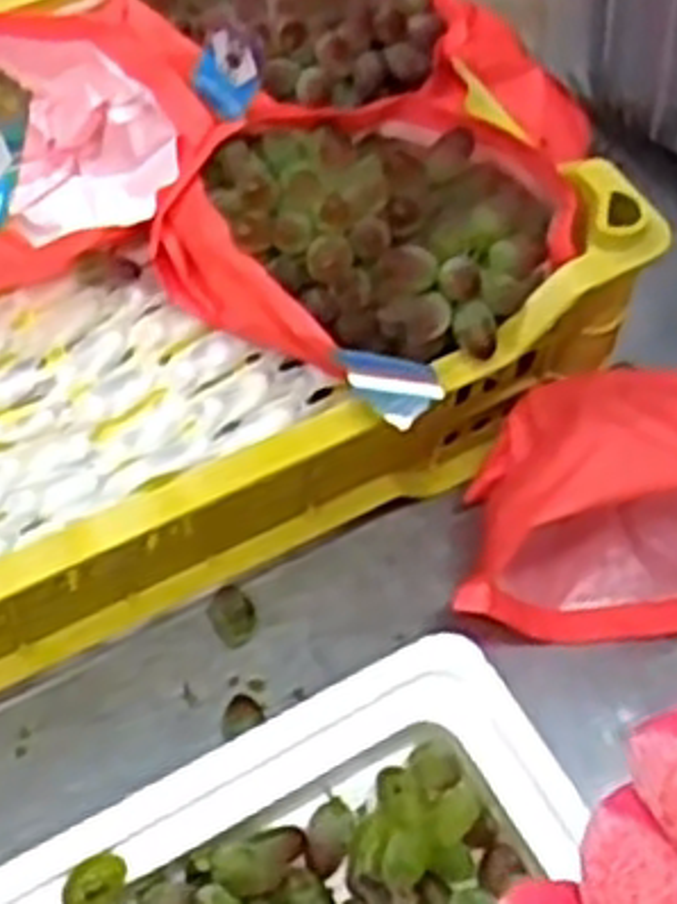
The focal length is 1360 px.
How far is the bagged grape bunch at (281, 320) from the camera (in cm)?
59.7
